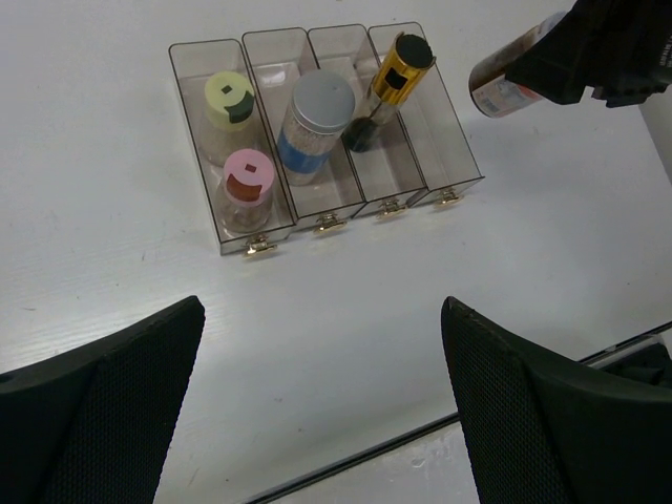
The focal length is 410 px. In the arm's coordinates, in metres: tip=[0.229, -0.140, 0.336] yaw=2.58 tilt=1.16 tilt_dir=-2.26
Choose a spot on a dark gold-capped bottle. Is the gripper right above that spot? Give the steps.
Dark gold-capped bottle: at (389, 79)
Where the gripper would land: (248, 343)
Gap right in the image ≈ 0.105 m
Gap up in the image ≈ 0.246 m
Image right, in the arm's axes = (cos(yaw), sin(yaw)) = (cos(2.58), sin(2.58)) = (-0.846, 0.533)
Image up, in the arm's axes = (-sin(yaw), cos(yaw)) = (-0.533, -0.846)
Move = gap right × image right + gap up × image up = 0.105 × (-0.846, 0.533) + 0.246 × (-0.533, -0.846) = (-0.220, -0.152) m
Goal = tip + move = (0.229, -0.140) + (-0.220, -0.152) = (0.009, -0.292) m
Distance to move = √((-0.220)² + (-0.152)²) = 0.267 m
Lined up (within 0.02 m)? 0.267 ≥ 0.02, so no
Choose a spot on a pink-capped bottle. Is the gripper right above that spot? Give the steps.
Pink-capped bottle: at (248, 179)
Where the gripper would land: (248, 343)
Gap right in the image ≈ -0.018 m
Gap up in the image ≈ 0.142 m
Image right, in the arm's axes = (cos(yaw), sin(yaw)) = (cos(2.58), sin(2.58)) = (-0.846, 0.533)
Image up, in the arm's axes = (-sin(yaw), cos(yaw)) = (-0.533, -0.846)
Move = gap right × image right + gap up × image up = -0.018 × (-0.846, 0.533) + 0.142 × (-0.533, -0.846) = (-0.060, -0.130) m
Goal = tip + move = (0.229, -0.140) + (-0.060, -0.130) = (0.169, -0.270) m
Distance to move = √((-0.060)² + (-0.130)²) = 0.143 m
Lined up (within 0.02 m)? 0.143 ≥ 0.02, so no
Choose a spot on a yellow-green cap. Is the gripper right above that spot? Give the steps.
Yellow-green cap: at (229, 97)
Where the gripper would land: (248, 343)
Gap right in the image ≈ -0.042 m
Gap up in the image ≈ 0.221 m
Image right, in the arm's axes = (cos(yaw), sin(yaw)) = (cos(2.58), sin(2.58)) = (-0.846, 0.533)
Image up, in the arm's axes = (-sin(yaw), cos(yaw)) = (-0.533, -0.846)
Move = gap right × image right + gap up × image up = -0.042 × (-0.846, 0.533) + 0.221 × (-0.533, -0.846) = (-0.082, -0.209) m
Goal = tip + move = (0.229, -0.140) + (-0.082, -0.209) = (0.147, -0.349) m
Distance to move = √((-0.082)² + (-0.209)²) = 0.225 m
Lined up (within 0.02 m)? 0.225 ≥ 0.02, so no
